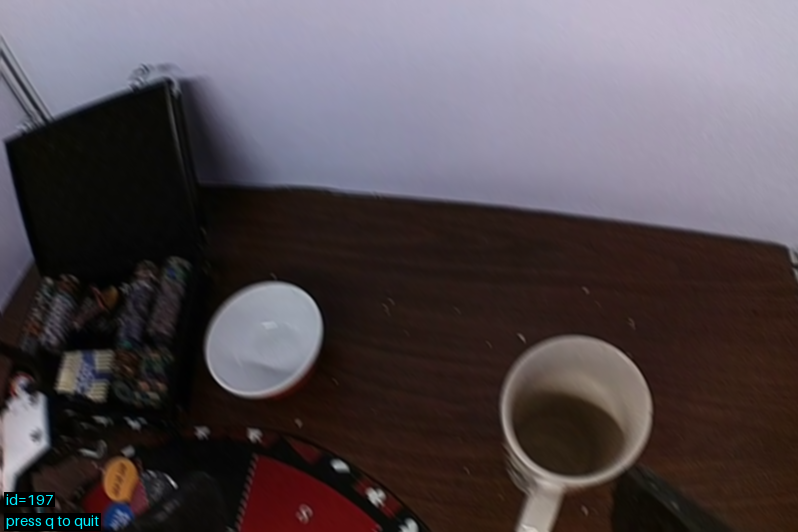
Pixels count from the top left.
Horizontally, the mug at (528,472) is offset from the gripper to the right.
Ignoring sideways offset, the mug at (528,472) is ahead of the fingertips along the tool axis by 11.4 centimetres.
